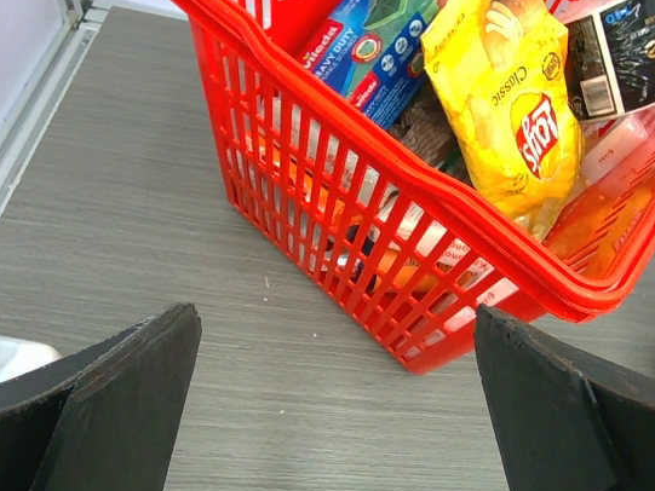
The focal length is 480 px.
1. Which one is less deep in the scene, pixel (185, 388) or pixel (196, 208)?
pixel (185, 388)
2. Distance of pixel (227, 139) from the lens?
roughly 15.1 inches
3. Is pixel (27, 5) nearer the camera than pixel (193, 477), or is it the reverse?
pixel (193, 477)
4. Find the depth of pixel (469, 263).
roughly 9.7 inches
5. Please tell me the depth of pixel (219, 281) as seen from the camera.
roughly 17.2 inches
